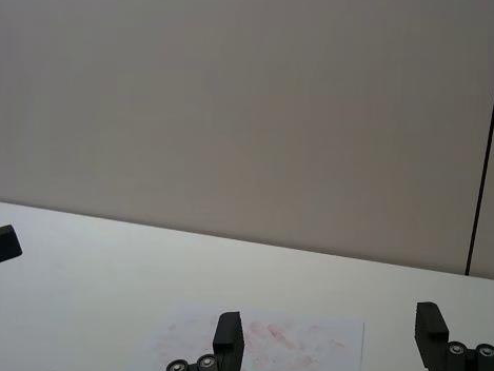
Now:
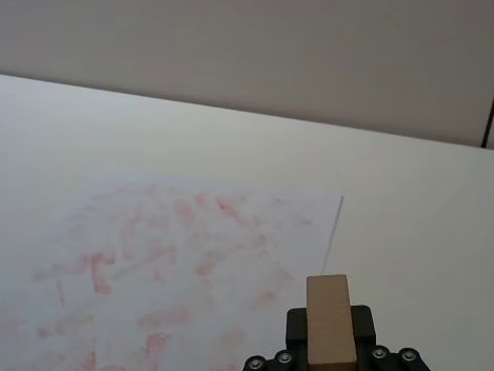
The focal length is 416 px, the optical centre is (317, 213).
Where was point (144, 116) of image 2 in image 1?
[194, 251]
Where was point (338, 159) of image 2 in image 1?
[356, 289]
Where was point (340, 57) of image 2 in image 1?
[353, 208]
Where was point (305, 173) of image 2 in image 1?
[332, 302]
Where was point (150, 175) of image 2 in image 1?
[210, 306]
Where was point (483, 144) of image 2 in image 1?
[467, 272]
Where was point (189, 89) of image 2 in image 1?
[228, 227]
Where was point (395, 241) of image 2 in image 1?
[409, 359]
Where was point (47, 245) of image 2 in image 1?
[146, 370]
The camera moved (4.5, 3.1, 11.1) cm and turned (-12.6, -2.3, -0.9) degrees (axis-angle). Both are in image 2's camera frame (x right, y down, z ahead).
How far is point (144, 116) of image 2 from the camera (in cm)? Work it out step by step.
In image 1: (194, 251)
Lens distortion: small
Corrected for the turn = (194, 251) rotated by (12.6, 2.3, 0.9) degrees = (212, 157)
Disparity in x = 212 - 144 = 68 px
Pixels from centre = 212 - 317 = -105 px
Depth = (focal length * move right - pixels from centre * move ahead) / disparity = (416 * 4.5 - (-105) * 11.1) / 68 = (1872 - (-1165.5)) / 68 = 3037.5 / 68 = 44.7 cm
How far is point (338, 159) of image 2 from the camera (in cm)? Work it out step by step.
In image 1: (356, 289)
Lens distortion: small
Corrected for the turn = (356, 289) rotated by (12.6, 2.3, 0.9) degrees = (372, 198)
Disparity in y = 198 - 159 = 39 px
Pixels from centre = 198 - 213 = -15 px
Depth = (focal length * move down - pixels from centre * move ahead) / disparity = (416 * 3.1 - (-15) * 11.1) / 39 = (1289.6 - (-166.5)) / 39 = 1456.1 / 39 = 37.3 cm
